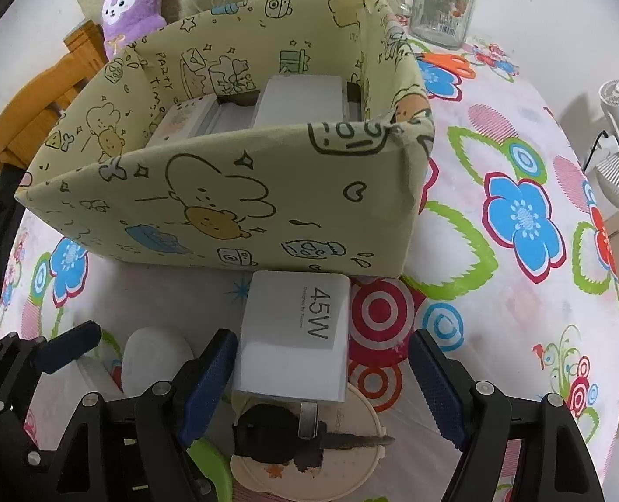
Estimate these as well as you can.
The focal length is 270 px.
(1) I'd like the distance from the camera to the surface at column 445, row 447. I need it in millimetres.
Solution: 103 millimetres
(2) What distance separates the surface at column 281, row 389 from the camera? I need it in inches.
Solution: 3.7 inches
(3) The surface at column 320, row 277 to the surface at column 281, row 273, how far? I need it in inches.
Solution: 0.7 inches
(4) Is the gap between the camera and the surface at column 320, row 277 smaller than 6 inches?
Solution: yes
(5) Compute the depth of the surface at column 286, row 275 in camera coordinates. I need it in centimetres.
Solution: 12.0 centimetres
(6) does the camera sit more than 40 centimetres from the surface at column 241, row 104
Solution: no
